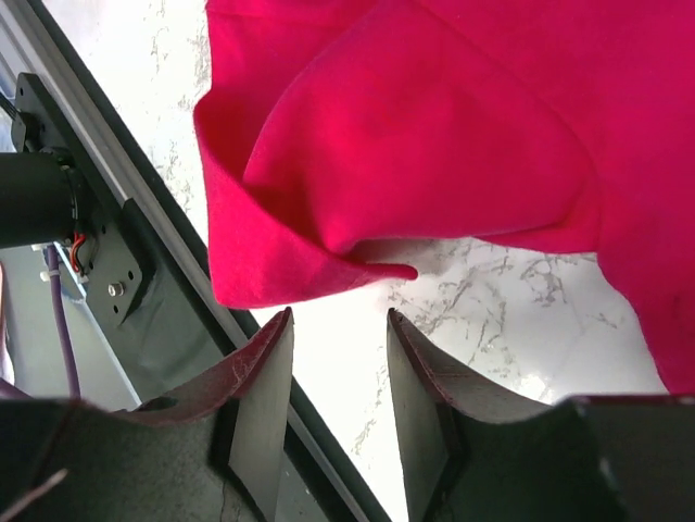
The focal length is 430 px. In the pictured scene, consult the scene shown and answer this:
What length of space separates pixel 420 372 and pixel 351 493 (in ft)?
0.508

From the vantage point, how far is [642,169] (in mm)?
109

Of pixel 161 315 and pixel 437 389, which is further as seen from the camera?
pixel 161 315

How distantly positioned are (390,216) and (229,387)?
0.065 metres

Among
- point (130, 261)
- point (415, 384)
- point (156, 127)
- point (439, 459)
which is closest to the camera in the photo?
point (439, 459)

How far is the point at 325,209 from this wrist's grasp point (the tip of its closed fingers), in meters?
0.041

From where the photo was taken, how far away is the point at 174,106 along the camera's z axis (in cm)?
23.0

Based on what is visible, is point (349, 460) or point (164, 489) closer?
point (164, 489)

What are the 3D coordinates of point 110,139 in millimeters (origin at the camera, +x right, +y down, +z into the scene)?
(-163, -85, 292)

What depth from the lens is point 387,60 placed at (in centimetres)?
12.0

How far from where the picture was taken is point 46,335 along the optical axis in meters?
0.433

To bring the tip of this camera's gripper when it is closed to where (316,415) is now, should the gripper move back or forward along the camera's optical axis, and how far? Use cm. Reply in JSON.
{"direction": "forward", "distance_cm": 6.7}

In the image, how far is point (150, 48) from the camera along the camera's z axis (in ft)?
0.765

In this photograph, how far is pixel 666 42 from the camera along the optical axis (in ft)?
0.334

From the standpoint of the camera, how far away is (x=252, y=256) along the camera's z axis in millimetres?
141

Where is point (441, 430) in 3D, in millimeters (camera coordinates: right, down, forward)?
(15, 26, 66)

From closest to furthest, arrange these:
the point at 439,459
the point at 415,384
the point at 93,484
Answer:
the point at 93,484
the point at 439,459
the point at 415,384

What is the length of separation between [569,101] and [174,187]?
0.207 m

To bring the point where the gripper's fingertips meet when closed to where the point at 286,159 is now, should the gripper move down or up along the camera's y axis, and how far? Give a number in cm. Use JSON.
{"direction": "up", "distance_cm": 5.3}

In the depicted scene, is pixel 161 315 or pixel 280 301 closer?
pixel 280 301

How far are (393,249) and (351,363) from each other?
5.9 centimetres

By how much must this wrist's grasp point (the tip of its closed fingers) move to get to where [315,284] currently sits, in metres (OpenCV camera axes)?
(-0.008, -0.013, -0.007)

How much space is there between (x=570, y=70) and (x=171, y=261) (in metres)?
0.234

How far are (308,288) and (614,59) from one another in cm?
10.8

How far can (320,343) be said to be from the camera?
0.199 metres

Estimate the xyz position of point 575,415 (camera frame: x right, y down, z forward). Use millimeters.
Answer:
(19, 13, 35)

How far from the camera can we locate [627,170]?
0.111m
